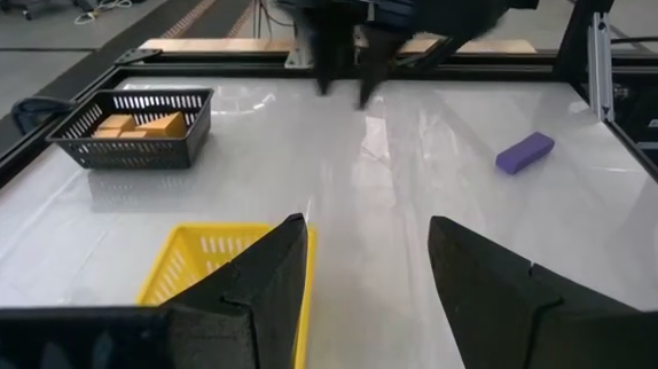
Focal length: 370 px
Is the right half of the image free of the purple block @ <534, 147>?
no
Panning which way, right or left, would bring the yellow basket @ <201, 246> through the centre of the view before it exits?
left
